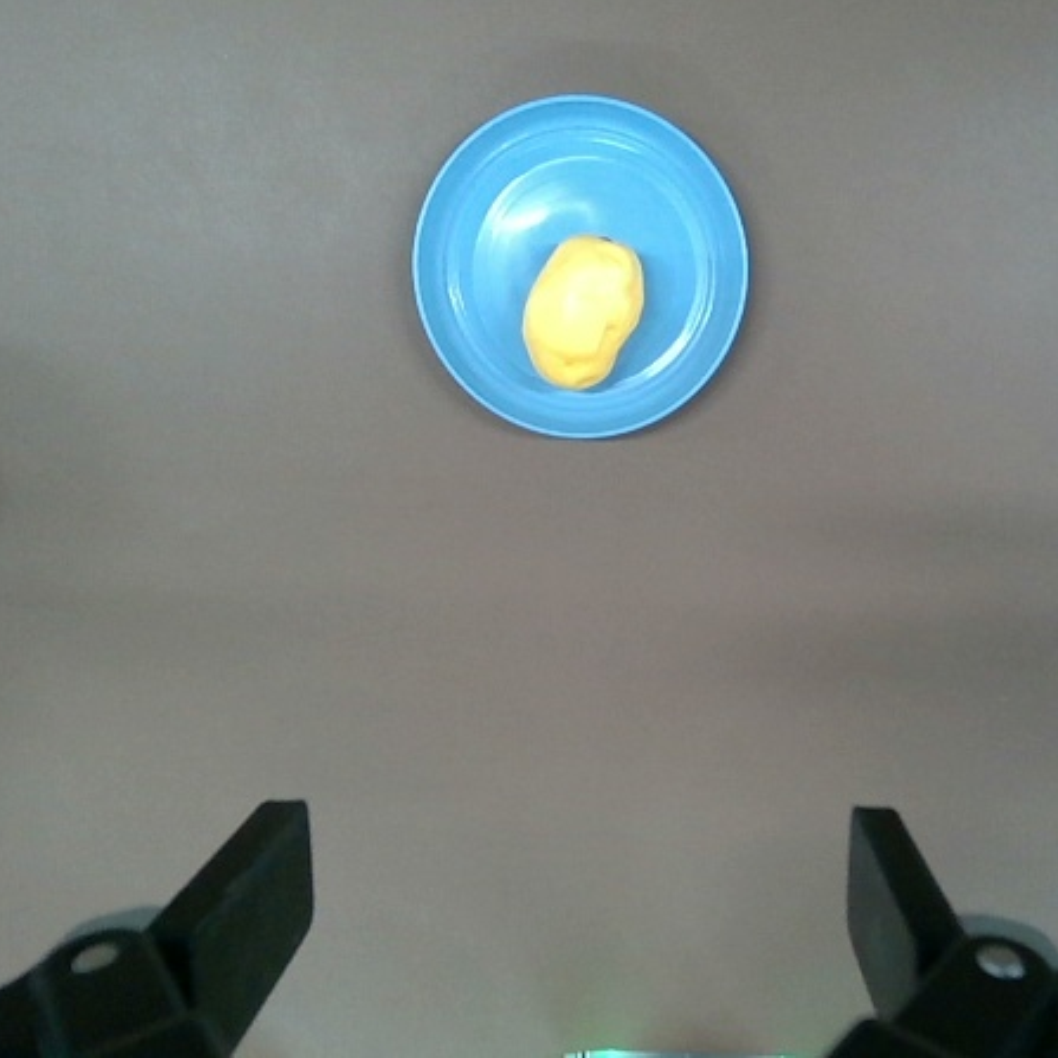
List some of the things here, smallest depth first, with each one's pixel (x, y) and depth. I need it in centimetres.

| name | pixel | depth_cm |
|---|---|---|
| yellow potato | [585, 301] | 52.3 |
| blue plate | [540, 173] | 54.9 |

